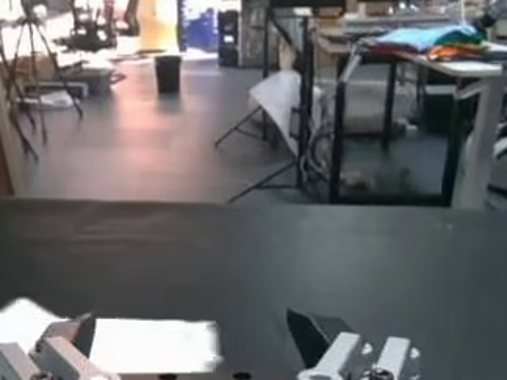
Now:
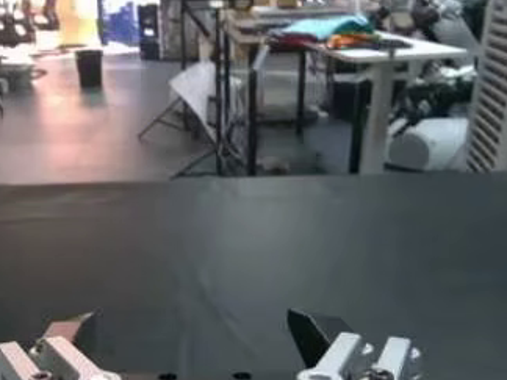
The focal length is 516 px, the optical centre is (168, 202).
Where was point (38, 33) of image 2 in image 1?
[118, 38]
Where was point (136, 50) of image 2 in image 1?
[215, 57]
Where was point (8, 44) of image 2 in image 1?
[90, 49]
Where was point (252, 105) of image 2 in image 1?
[339, 118]
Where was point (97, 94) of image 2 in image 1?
[175, 100]
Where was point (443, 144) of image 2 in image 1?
out of view
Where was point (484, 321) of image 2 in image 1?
out of view
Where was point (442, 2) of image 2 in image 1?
out of view
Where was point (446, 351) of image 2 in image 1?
out of view
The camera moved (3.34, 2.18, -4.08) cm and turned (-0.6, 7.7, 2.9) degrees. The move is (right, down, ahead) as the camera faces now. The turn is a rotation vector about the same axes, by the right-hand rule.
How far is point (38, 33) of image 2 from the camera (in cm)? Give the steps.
Match in image 1: (118, 38)
Lens distortion: small
With the camera's turn undone = (118, 38) rotated by (0.6, -7.7, -2.9) degrees = (38, 33)
Shift in x = 38 - 38 = 0 px, too small to triangulate
Estimated depth: about 620.8 cm
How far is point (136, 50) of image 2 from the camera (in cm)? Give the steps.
Match in image 1: (215, 57)
Lens distortion: small
With the camera's turn undone = (215, 57) rotated by (0.6, -7.7, -2.9) degrees = (138, 51)
Shift in x = 138 - 136 = 2 px, too small to triangulate
Estimated depth: about 665.8 cm
